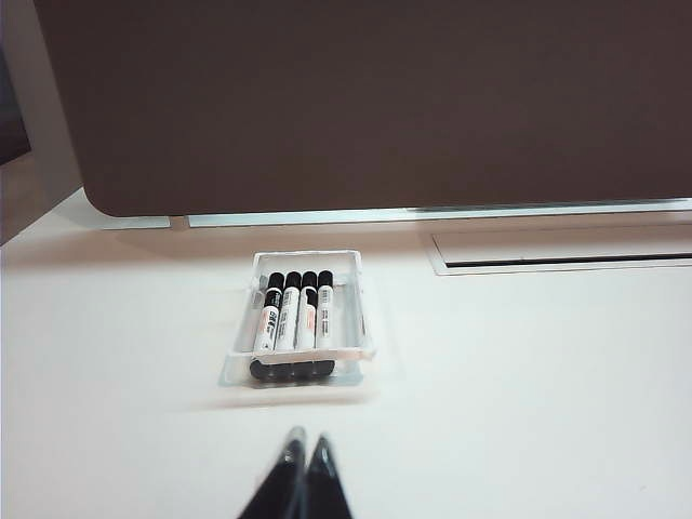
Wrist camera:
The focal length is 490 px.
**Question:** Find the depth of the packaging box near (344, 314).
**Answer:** 43 centimetres

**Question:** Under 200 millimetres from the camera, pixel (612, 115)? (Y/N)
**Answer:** N

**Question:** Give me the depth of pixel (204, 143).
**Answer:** 57 centimetres

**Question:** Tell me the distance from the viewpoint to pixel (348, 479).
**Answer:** 28 centimetres

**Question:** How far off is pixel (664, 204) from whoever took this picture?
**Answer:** 67 centimetres

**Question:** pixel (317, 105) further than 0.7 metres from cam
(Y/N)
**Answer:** N

